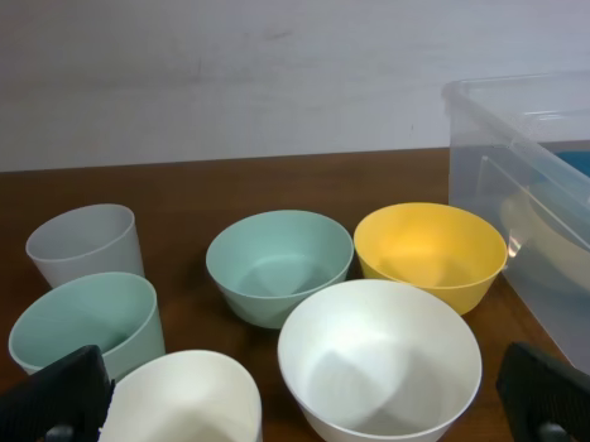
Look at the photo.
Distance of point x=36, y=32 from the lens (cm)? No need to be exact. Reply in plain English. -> The distance from the camera to point x=36, y=32 comes out to 55 centimeters.
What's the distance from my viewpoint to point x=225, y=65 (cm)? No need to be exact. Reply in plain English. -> The camera sees point x=225, y=65 at a depth of 56 centimeters.
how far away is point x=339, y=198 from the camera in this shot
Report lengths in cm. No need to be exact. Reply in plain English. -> In camera coordinates, point x=339, y=198 has a depth of 50 centimeters.
